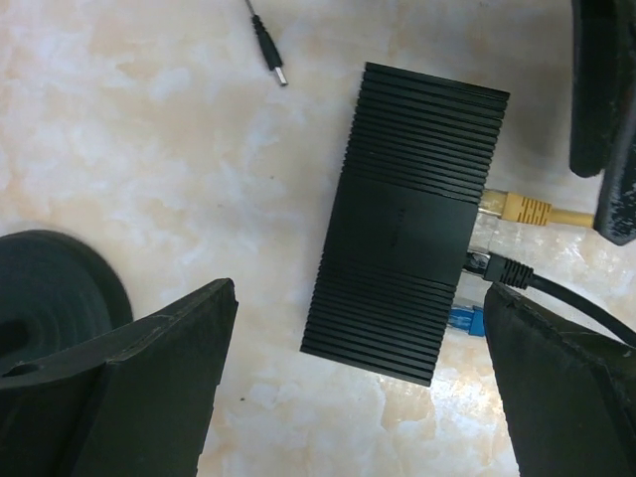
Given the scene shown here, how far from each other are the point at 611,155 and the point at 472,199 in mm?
62

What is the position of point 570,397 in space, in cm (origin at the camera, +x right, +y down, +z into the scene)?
(5.2, 3.3, 8.3)

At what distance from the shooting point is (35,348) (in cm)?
24.8

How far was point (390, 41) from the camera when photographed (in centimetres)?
21.1

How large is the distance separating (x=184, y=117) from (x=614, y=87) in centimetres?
20.4

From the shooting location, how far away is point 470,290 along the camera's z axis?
216mm

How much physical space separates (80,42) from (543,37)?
0.795ft

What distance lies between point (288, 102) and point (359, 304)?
110 mm

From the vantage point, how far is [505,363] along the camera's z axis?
122mm

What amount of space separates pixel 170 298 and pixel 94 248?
0.05m

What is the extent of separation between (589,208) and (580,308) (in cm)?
5.1

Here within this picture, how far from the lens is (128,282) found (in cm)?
25.4

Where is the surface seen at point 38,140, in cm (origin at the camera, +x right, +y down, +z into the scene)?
(-15.8, -5.6, 25.6)

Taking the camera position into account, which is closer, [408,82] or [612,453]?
[612,453]

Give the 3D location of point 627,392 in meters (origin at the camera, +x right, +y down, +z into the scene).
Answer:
(0.050, 0.025, 0.065)

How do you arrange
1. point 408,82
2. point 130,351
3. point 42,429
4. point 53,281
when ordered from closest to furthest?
1. point 42,429
2. point 130,351
3. point 408,82
4. point 53,281

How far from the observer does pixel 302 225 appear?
230 millimetres

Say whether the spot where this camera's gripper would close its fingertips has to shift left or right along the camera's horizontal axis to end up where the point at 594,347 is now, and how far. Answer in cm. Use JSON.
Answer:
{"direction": "right", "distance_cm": 4.5}

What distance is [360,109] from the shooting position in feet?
0.63

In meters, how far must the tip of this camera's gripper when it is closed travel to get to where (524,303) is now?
0.06

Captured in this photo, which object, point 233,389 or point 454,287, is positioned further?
point 233,389

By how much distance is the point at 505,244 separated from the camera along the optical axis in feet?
0.69

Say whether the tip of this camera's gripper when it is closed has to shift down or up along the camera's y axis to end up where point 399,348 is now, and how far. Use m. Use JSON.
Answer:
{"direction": "down", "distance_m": 0.032}

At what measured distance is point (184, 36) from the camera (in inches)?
9.15

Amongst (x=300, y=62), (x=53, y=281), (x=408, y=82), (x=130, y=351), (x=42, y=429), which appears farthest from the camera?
(x=53, y=281)

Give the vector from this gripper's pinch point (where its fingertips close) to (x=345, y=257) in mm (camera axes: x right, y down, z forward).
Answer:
(0, -10, 52)

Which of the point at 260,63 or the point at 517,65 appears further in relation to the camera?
the point at 260,63
